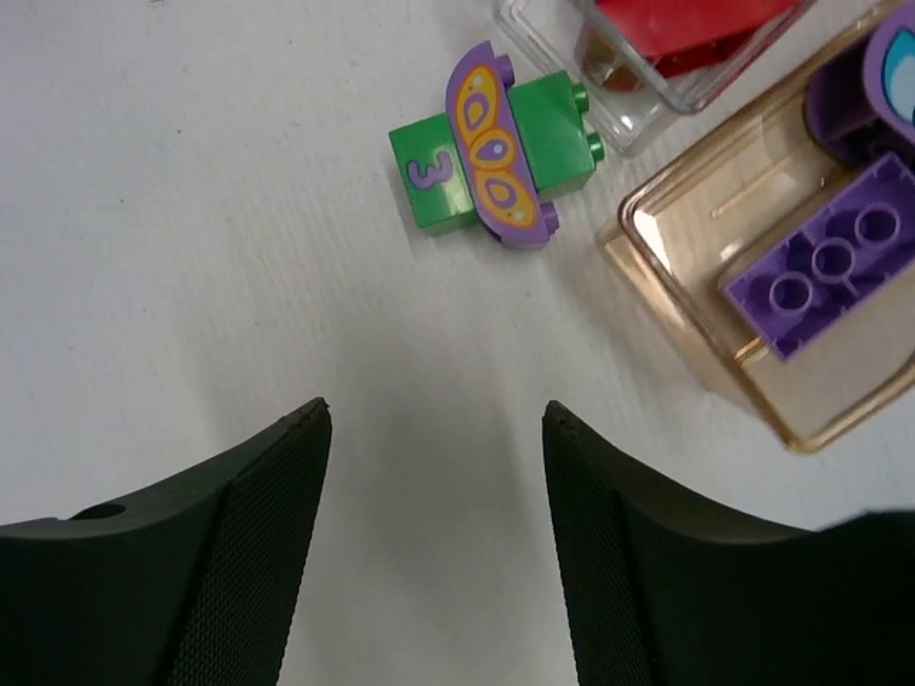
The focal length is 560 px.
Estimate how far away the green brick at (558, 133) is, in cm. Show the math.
True span ≈ 1.9 cm
Edge pixels: (523, 145), (583, 125)
Span in the image = √((583 − 523)² + (145 − 125)²) = 63 px
Distance = focal length × true span / span in the image = 560 × 1.9 / 63 = 16.9 cm
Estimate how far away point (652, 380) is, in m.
0.205
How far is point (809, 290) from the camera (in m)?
0.172
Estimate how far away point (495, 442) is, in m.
0.212
